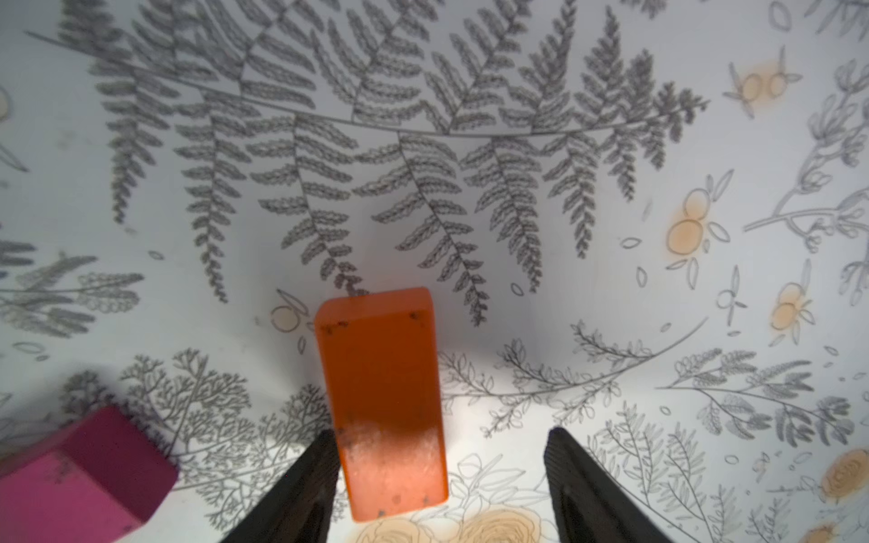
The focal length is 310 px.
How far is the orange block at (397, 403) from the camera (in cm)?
8.0
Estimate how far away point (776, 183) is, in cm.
10.0
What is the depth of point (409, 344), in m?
0.076
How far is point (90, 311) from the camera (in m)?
0.077
